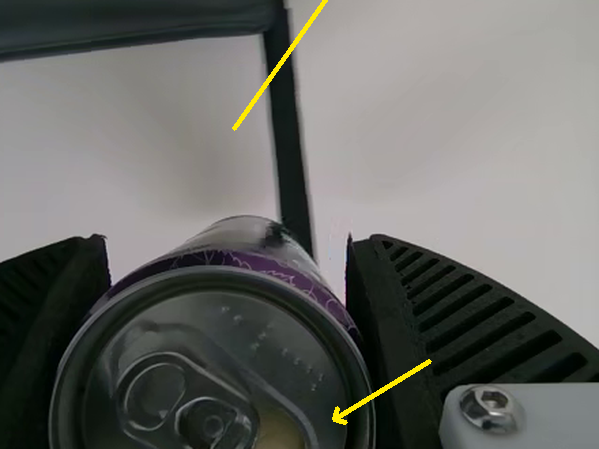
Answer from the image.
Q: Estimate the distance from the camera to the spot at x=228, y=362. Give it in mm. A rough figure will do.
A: 86
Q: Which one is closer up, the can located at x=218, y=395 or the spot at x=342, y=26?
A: can located at x=218, y=395
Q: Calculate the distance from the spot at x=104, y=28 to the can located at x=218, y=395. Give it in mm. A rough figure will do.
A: 291
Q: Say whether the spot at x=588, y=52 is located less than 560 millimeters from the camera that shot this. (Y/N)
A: Y
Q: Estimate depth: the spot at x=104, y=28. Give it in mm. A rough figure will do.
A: 312
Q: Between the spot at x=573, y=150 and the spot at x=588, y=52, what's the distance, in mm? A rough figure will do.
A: 62
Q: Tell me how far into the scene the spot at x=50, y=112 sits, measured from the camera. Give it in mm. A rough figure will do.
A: 322
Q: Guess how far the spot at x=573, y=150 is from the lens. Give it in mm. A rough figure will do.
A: 336
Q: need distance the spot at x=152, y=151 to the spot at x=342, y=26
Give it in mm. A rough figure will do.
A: 141
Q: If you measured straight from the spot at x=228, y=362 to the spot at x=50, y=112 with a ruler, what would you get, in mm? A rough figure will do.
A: 291
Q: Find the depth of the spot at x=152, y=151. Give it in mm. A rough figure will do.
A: 325
